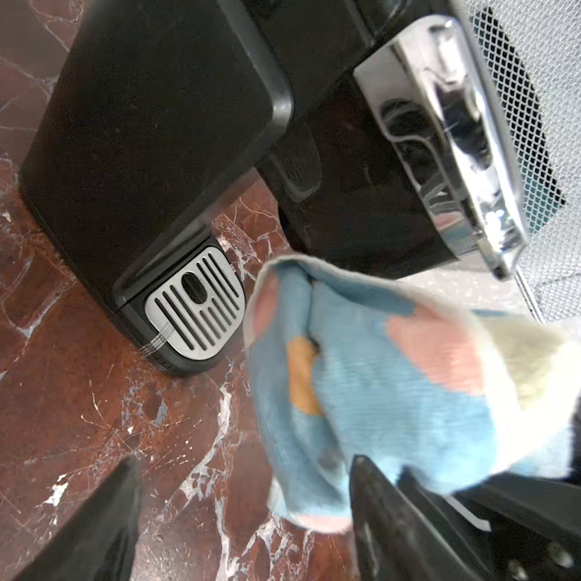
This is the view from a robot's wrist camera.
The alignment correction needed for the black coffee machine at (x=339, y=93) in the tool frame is 3 centimetres right and 9 centimetres up.
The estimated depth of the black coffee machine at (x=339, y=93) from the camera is 12 centimetres.
